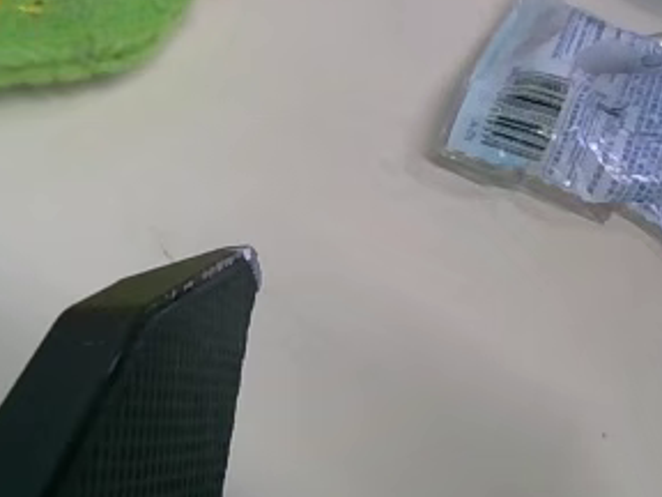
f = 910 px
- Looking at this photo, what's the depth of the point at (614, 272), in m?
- 0.186 meters
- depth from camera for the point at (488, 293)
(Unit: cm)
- 17.8 centimeters
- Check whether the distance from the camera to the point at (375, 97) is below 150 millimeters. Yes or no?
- No
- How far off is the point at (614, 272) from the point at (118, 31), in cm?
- 11.3 centimeters
